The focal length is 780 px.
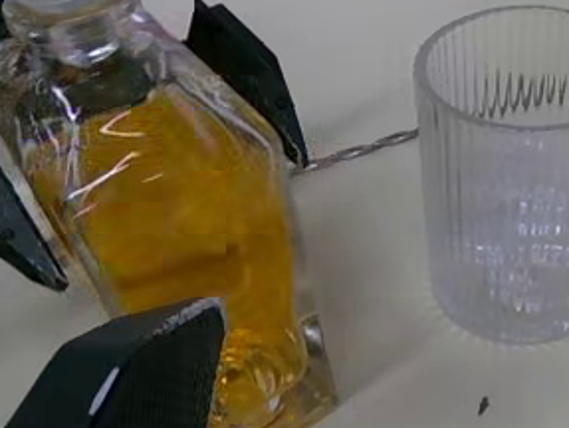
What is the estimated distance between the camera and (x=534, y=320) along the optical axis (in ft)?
0.808

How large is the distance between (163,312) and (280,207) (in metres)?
0.101

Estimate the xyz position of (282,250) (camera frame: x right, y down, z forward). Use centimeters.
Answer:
(0.0, 0.9, 20.1)

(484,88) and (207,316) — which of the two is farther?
(484,88)

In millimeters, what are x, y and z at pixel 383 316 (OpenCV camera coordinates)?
(36, 37, 279)

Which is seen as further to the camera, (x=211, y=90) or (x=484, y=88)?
(x=484, y=88)

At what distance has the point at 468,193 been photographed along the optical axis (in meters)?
0.224

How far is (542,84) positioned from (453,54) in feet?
0.116

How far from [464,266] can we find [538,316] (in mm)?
30

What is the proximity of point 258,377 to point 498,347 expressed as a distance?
0.288ft

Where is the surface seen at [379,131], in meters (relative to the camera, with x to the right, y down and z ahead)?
(0.043, -0.037, 0.354)

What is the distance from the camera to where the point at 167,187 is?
0.178 m

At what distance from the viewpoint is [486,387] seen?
249 millimetres

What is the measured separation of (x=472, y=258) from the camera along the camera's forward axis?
23.9 cm

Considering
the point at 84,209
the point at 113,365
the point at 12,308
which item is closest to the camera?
the point at 113,365

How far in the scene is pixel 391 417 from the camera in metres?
0.248

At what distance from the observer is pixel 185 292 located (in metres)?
0.195

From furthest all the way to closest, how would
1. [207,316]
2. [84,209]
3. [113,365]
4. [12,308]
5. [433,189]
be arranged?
1. [12,308]
2. [433,189]
3. [84,209]
4. [207,316]
5. [113,365]

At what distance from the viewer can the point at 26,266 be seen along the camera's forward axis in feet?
0.732

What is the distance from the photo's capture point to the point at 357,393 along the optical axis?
257 millimetres

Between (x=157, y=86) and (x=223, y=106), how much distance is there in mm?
15

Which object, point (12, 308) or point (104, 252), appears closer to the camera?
point (104, 252)

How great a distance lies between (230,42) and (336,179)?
0.314 feet
